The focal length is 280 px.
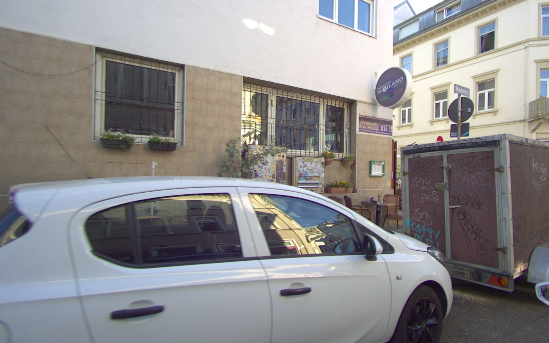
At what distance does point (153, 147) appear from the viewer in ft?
16.1

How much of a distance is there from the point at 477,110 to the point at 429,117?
334 centimetres

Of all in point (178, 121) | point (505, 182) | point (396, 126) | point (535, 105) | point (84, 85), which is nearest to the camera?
point (505, 182)

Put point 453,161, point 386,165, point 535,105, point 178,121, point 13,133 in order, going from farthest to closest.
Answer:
point 535,105
point 386,165
point 178,121
point 13,133
point 453,161

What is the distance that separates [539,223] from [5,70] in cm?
780

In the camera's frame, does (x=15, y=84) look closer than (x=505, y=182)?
No

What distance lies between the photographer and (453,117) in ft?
22.4

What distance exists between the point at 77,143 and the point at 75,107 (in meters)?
0.55

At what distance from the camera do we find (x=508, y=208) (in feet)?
10.5

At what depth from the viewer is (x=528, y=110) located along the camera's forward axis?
52.9ft

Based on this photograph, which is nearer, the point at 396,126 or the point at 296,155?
the point at 296,155

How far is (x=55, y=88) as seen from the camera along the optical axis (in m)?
4.36

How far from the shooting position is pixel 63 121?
14.4 feet

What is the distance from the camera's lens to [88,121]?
454 centimetres

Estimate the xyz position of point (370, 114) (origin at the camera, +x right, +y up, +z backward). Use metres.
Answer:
(2.61, 1.58, -7.80)

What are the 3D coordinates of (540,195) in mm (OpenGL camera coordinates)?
(3621, -293, -3860)

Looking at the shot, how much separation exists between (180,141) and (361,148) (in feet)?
15.7

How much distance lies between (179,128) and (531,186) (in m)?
5.55

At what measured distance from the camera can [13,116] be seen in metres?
4.12

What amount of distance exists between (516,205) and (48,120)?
6520 mm

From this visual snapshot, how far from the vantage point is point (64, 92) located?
4.46m

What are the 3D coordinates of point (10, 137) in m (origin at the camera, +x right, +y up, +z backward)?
(-3.86, 0.50, -4.08)

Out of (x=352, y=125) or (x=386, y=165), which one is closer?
(x=352, y=125)
